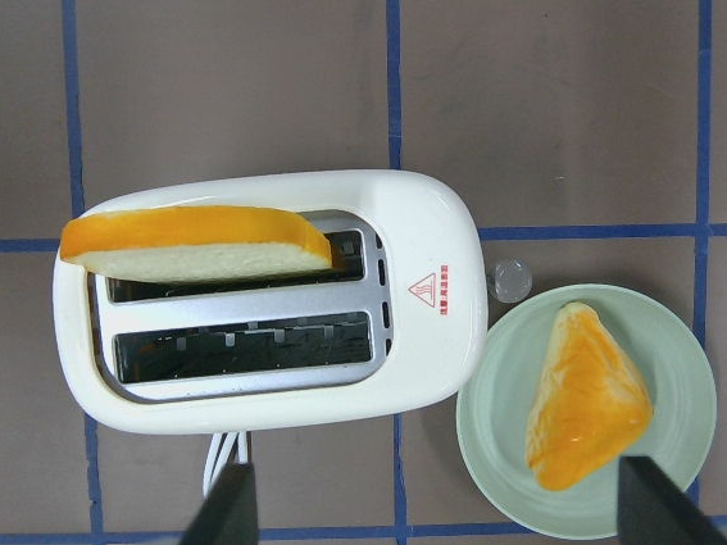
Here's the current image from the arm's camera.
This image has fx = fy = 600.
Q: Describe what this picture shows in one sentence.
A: A white two-slot toaster with a slice of bread resting in one slot sits on a brown surface marked with a blue grid, next to a pale green plate holding a triangular piece of bread or pastry.
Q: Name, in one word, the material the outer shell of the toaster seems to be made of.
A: Plastic
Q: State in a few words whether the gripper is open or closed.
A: It is open.
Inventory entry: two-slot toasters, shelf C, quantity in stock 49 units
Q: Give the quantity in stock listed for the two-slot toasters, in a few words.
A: 49 units
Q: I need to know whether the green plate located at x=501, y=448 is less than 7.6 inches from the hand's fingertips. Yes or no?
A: No.
